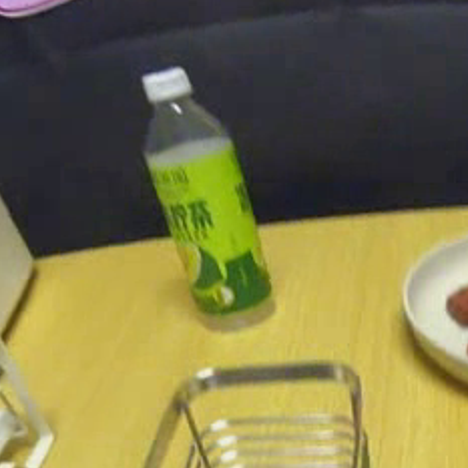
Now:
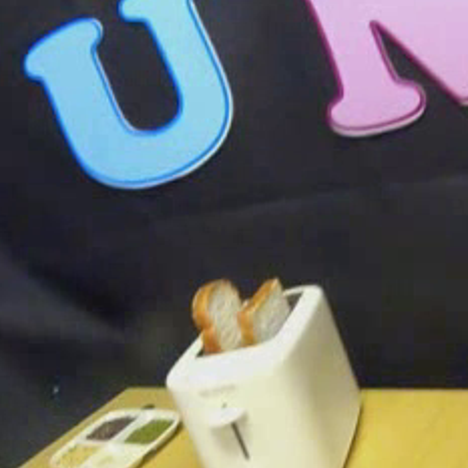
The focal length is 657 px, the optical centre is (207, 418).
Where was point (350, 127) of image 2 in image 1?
[12, 9]
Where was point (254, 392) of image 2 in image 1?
out of view
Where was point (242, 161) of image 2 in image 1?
out of view
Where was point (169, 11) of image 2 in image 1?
out of view
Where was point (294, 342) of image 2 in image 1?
out of view
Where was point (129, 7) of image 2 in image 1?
out of view
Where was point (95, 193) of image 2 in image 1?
out of view
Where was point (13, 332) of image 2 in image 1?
out of view
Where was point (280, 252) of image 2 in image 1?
out of view
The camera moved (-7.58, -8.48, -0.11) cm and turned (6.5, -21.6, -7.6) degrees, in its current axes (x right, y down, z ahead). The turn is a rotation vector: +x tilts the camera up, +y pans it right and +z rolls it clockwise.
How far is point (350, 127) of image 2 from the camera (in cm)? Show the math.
In image 1: (12, 9)
Lens distortion: too large to triangulate
Depth by eye ≈ 63.3 cm
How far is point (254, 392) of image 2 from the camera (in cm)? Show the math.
In image 1: out of view, so can't triangulate
Depth by eye ≈ 51.2 cm
